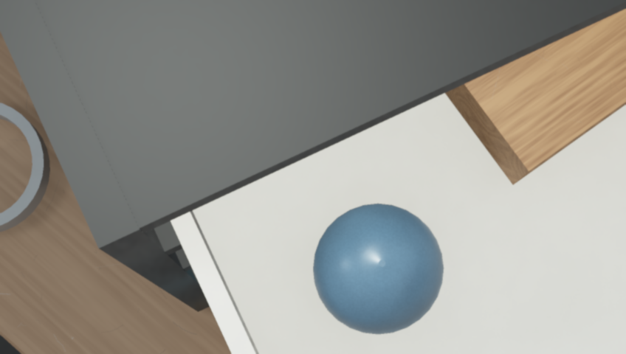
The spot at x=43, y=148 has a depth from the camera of 36.3 inches.
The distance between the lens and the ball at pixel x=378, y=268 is 19.8 inches.
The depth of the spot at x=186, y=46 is 18.9 inches.
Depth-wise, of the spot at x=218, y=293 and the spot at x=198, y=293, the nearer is the spot at x=218, y=293.
